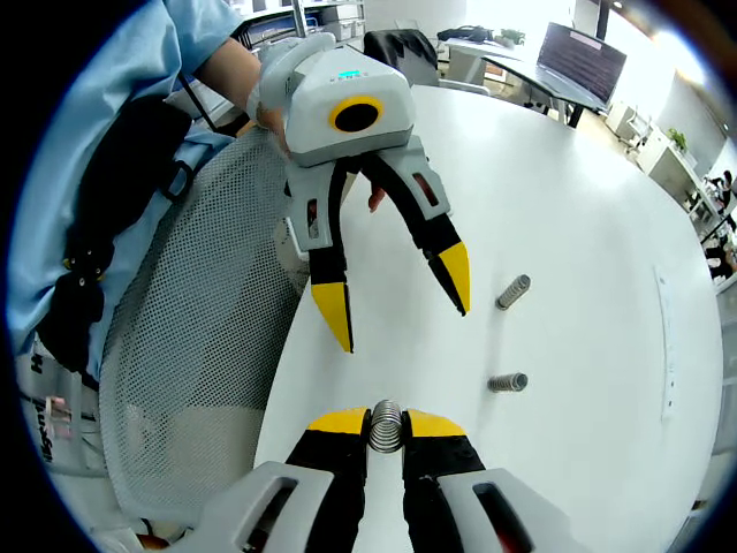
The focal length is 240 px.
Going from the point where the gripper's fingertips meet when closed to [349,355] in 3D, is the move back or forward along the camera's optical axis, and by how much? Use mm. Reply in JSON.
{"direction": "forward", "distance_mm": 106}

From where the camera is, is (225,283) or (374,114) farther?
(225,283)

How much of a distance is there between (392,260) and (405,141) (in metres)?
0.146

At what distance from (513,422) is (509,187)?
317 millimetres

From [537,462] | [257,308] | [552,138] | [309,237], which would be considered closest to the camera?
[309,237]

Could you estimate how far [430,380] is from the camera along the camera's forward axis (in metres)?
0.216

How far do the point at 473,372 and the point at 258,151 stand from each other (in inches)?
12.66

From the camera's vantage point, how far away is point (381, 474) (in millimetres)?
184

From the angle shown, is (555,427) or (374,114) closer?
(374,114)

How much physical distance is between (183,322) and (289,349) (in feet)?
0.391

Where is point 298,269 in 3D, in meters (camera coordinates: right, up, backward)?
(-0.107, 0.032, -0.304)

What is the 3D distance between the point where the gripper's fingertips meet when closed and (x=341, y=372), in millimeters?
109

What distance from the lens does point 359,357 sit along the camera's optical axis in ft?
0.752

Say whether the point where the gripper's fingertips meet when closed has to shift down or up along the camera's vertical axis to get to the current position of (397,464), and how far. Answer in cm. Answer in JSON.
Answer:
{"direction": "down", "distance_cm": 9.7}

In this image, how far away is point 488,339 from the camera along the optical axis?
22.7 cm

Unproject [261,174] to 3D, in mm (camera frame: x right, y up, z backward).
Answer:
(-135, 135, -228)

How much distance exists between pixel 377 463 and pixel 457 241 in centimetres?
20.3

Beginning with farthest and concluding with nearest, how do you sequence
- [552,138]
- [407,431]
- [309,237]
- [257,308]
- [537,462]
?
[552,138] > [257,308] > [537,462] > [309,237] > [407,431]

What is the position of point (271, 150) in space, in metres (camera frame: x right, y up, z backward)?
(-0.122, 0.160, -0.217)

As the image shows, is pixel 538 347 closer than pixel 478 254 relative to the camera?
Yes

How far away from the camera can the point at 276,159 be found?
0.229 m

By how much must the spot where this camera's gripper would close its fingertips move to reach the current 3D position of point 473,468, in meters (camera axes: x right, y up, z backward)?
(0.025, 0.007, 0.067)

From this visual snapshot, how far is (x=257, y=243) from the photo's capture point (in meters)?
0.254

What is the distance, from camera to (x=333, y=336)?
0.784ft

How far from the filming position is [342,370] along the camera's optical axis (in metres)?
0.226

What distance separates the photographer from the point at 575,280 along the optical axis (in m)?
0.243

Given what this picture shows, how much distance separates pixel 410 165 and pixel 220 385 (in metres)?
0.284
